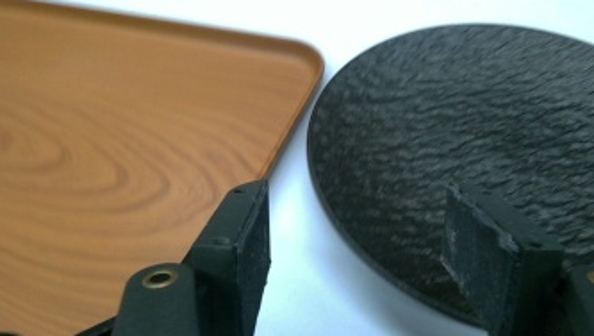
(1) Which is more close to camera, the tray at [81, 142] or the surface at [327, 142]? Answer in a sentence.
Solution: In this photo, of the tray at [81, 142] and the surface at [327, 142], the one closer to the camera is the surface at [327, 142].
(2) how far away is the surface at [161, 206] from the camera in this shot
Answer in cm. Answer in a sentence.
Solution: The z-distance from the camera to the surface at [161, 206] is 21.3 centimeters.
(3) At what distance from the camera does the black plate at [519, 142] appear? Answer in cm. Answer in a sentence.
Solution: The camera's distance to the black plate at [519, 142] comes out to 20.7 centimeters.
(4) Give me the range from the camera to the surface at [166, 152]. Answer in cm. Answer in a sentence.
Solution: The surface at [166, 152] has a depth from the camera of 23.9 centimeters.
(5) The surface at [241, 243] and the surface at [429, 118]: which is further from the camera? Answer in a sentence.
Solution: In terms of distance to the camera, between the surface at [241, 243] and the surface at [429, 118] the larger belongs to the surface at [429, 118].
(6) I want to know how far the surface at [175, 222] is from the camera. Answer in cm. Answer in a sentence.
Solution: Measured from the camera, the surface at [175, 222] is 20.5 centimeters away.
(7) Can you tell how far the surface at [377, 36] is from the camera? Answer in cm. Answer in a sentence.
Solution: The estimated depth of the surface at [377, 36] from the camera is 30.0 centimeters.
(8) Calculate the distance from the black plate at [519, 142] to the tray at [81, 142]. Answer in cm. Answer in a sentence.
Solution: The direct distance between the black plate at [519, 142] and the tray at [81, 142] works out to 26.4 centimeters.
